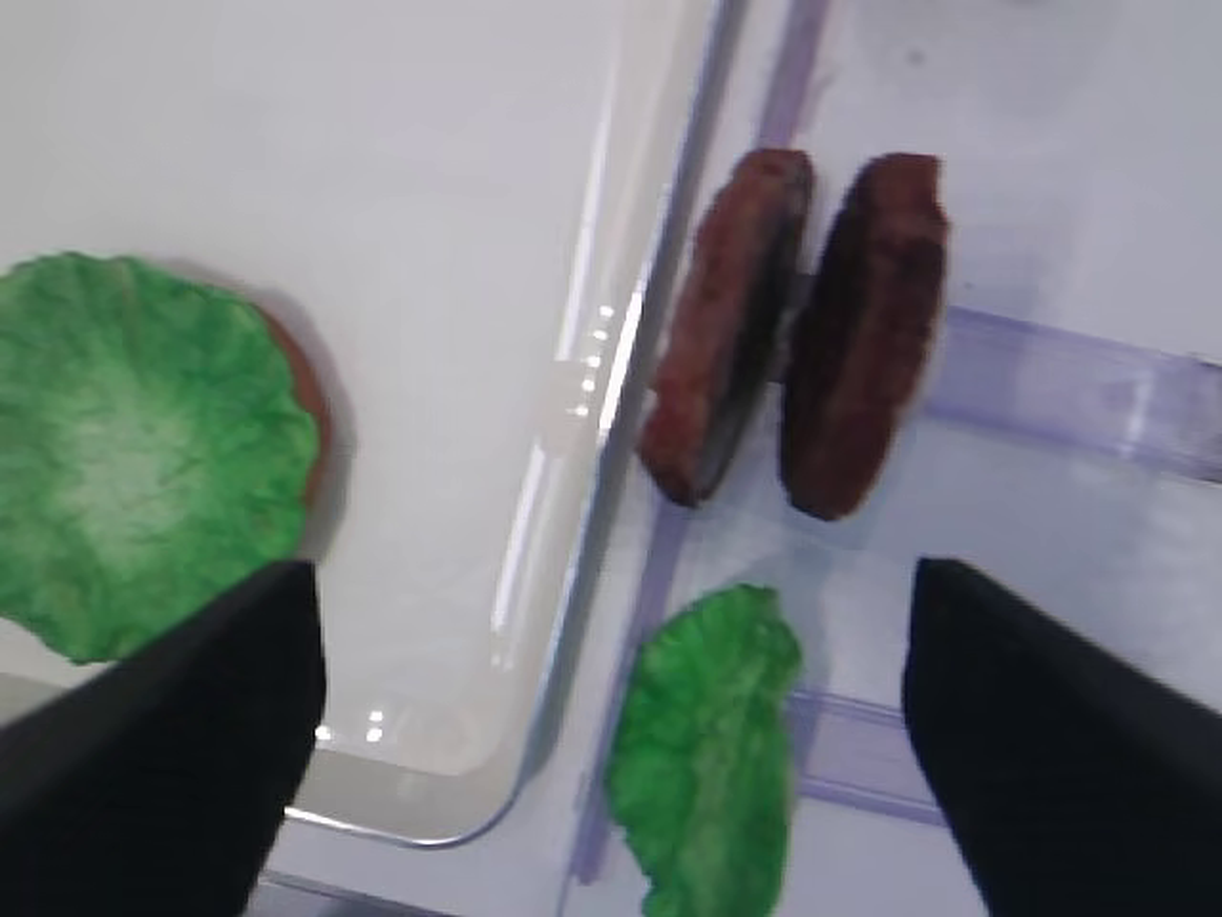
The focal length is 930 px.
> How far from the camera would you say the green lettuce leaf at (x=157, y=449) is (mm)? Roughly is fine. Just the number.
277
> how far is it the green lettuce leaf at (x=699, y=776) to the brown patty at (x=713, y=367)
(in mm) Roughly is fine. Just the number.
135
